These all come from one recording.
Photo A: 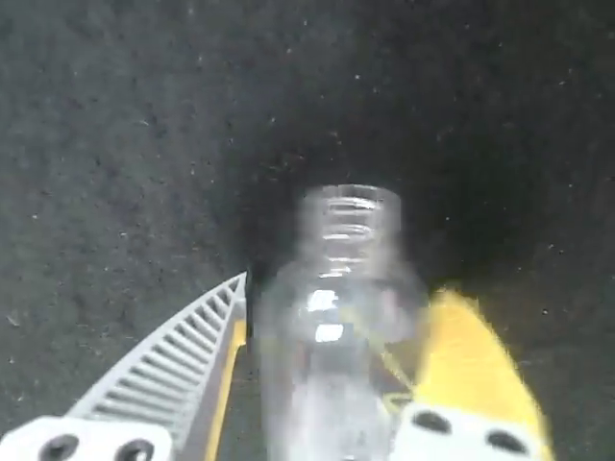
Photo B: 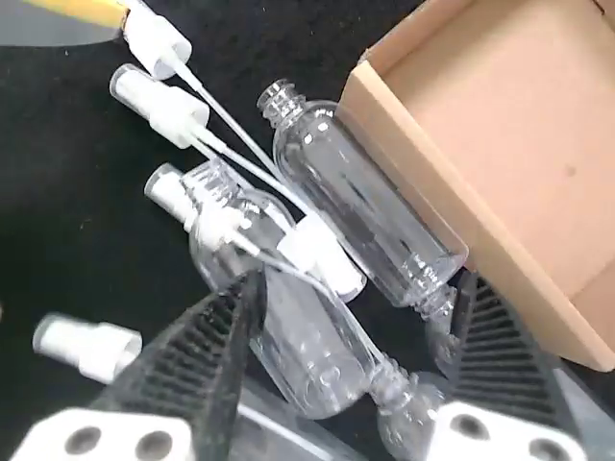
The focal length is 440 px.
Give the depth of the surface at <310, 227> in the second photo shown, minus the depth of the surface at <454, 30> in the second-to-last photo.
3.8 in
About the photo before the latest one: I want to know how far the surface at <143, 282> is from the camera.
4.9 in
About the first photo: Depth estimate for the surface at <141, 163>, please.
4.3 in
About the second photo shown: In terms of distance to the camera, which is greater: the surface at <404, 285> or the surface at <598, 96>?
the surface at <598, 96>
